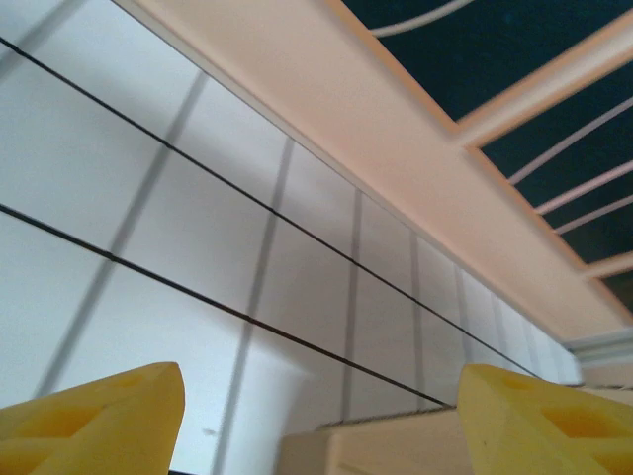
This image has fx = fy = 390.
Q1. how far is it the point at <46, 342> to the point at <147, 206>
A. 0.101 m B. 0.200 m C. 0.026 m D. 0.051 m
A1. A.

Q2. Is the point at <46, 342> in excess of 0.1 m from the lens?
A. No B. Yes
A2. B.

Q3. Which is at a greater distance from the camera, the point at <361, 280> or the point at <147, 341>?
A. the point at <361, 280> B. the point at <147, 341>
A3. A.

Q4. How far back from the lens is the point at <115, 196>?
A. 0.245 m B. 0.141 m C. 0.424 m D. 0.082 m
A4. A.

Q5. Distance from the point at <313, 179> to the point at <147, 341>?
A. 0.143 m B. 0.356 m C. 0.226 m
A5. C.

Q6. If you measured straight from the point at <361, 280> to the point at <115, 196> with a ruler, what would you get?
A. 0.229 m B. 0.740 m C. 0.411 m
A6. A.

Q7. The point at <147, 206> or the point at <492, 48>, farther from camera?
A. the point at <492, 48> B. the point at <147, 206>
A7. A.

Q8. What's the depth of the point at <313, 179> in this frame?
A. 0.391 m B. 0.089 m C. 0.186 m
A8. A.

